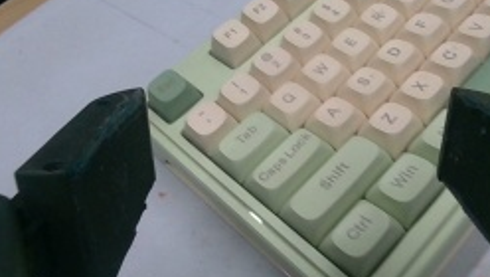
For the Ctrl key at (356, 246), the width is 0.8 in.
The camera sees the Ctrl key at (356, 246) at a depth of 5.1 in.
